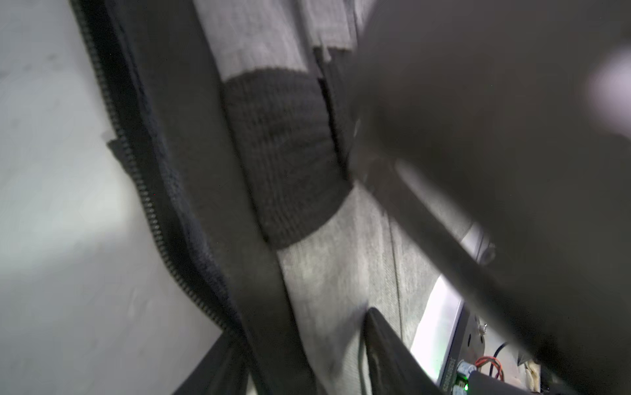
| distance between the surface at (x=90, y=108) and the surface at (x=334, y=327) (centimeters) | 10.8 |
| the surface at (x=408, y=367) depth (centimeters) | 6.4 |
| the surface at (x=273, y=38) depth (centimeters) | 6.0 |
| est. distance the surface at (x=83, y=56) to the surface at (x=111, y=152) (centimeters) | 2.9 |
| the surface at (x=83, y=56) range from camera (centimeters) | 7.1 |
| the surface at (x=273, y=38)–the surface at (x=408, y=367) distance (centimeters) | 9.5 |
| the surface at (x=90, y=108) depth estimate (centimeters) | 7.1 |
